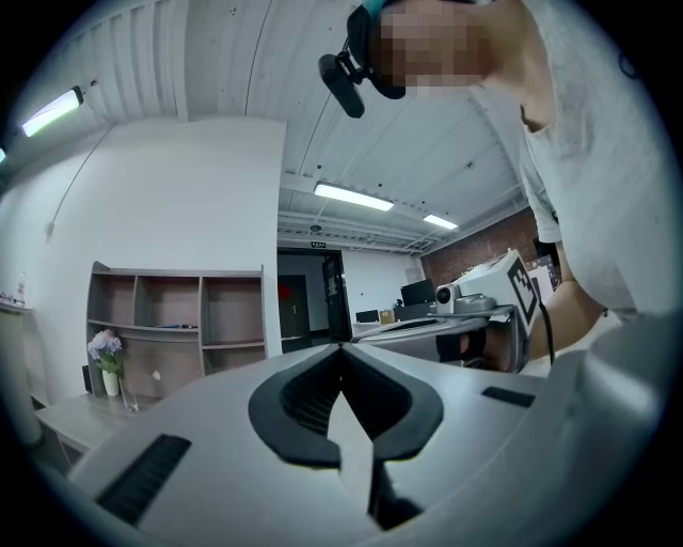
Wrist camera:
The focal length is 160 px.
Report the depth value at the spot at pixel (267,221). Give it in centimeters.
83.8 cm

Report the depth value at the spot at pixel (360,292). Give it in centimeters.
373.8 cm

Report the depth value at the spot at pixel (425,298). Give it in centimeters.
208.4 cm

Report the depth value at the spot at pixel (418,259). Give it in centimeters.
468.9 cm

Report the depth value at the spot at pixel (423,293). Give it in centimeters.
212.3 cm

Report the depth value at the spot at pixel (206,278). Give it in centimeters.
52.6 cm

